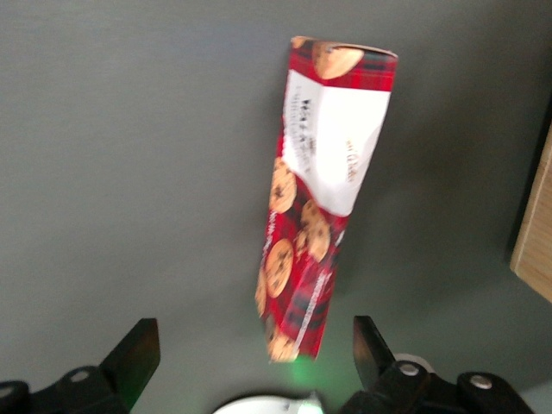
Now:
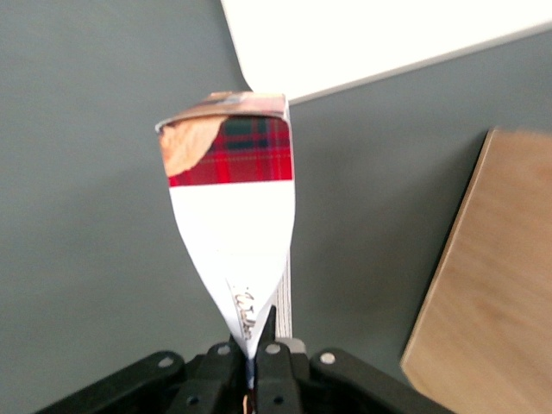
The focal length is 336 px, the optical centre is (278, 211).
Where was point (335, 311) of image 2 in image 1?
[399, 206]
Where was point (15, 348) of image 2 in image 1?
[22, 305]
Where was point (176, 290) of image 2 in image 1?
[178, 209]
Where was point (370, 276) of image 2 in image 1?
[443, 145]
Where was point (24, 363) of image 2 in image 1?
[39, 321]
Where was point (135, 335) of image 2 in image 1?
[148, 275]
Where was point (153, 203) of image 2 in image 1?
[106, 88]
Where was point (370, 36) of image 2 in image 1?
out of view
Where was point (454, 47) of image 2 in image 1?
out of view
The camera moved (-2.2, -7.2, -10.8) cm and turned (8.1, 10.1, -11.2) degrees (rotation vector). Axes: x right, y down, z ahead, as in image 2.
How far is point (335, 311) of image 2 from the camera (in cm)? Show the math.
In image 1: (399, 206)
Lens distortion: small
Without the rotation = (399, 206) rotated by (-8.1, -10.1, 11.2) degrees = (331, 270)
Disparity in y = 270 - 311 = -41 px
Pixels from centre = 270 - 211 = 59 px
Depth = (focal length × move down - pixels from centre × move ahead) / disparity = (336 × (-7.2) - 59 × (-10.8)) / (-41) = (-2419.2 - (-637.2)) / (-41) = -1782 / (-41) = 43.5 cm
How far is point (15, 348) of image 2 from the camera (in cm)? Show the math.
In image 1: (22, 305)
Lens distortion: small
Without the rotation = (22, 305) rotated by (-8.1, -10.1, 11.2) degrees = (-126, 310)
Disparity in x = -126 - 15 = -141 px
Pixels from centre = -126 - 278 = -404 px
Depth = (focal length × move right - pixels from centre × move ahead) / disparity = (336 × (-2.2) - (-404) × (-10.8)) / (-141) = (-739.2 - 4363.2) / (-141) = -5102.4 / (-141) = 36.2 cm
